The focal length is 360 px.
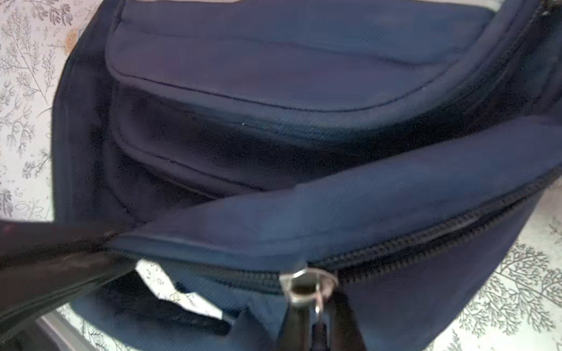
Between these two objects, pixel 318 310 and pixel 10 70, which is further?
pixel 10 70

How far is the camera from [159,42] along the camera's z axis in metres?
0.17

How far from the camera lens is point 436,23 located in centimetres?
9.8

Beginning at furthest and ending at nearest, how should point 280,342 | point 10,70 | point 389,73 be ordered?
1. point 10,70
2. point 389,73
3. point 280,342

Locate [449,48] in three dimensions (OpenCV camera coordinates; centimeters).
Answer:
(4.9, -3.4, 9.6)

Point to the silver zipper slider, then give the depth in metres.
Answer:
(306, 280), 0.097 metres

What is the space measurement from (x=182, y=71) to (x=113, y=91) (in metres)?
0.07

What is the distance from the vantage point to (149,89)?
0.552 ft

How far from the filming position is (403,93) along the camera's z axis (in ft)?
0.33

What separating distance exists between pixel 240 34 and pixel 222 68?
0.057 feet

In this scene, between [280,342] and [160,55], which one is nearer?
[280,342]

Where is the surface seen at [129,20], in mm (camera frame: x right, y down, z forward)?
(-79, -77, 190)

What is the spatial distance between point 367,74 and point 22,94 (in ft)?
1.54

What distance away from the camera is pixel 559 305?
0.18 m

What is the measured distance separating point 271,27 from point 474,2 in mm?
75

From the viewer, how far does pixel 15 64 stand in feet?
1.49

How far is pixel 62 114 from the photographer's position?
0.20m

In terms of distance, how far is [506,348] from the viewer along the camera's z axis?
0.20 meters
